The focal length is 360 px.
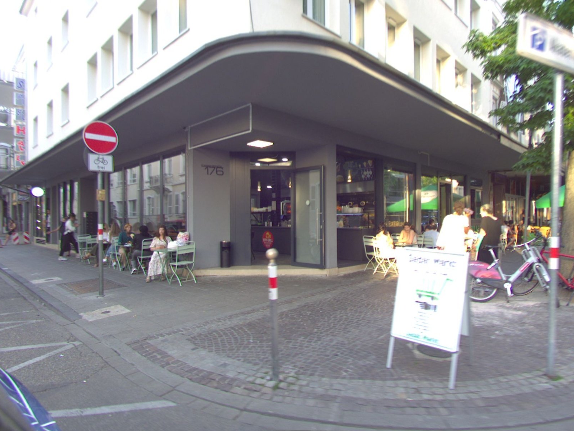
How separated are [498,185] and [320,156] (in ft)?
44.3

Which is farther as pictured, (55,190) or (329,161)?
(55,190)

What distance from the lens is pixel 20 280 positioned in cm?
942

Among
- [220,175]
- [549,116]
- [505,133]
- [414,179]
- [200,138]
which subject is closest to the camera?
[549,116]

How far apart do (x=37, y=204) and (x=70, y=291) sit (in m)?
17.5

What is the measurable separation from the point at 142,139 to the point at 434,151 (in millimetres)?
8786

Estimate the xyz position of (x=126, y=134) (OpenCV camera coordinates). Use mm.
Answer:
(-4033, -1977, 9239)

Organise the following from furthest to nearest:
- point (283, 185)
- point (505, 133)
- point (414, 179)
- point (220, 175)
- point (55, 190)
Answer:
point (55, 190), point (283, 185), point (414, 179), point (505, 133), point (220, 175)

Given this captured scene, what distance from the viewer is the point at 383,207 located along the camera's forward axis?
9.79 m

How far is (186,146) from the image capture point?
27.7 ft

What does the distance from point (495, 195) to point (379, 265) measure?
40.4 feet

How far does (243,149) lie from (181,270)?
3090 mm

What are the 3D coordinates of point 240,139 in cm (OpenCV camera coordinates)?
(-98, -157, 766)

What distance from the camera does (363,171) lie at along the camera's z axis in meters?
11.4

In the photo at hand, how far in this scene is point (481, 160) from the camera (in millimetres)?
12991

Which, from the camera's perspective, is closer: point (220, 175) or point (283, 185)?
point (220, 175)

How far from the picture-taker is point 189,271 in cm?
792

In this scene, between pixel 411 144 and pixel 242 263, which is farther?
pixel 411 144

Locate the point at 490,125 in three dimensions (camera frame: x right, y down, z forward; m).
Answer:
(5.21, -2.22, 8.90)

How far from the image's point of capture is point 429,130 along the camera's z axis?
8.77m

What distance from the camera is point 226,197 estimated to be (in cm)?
889

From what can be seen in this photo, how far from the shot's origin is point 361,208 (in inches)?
396

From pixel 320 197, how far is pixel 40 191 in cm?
1815
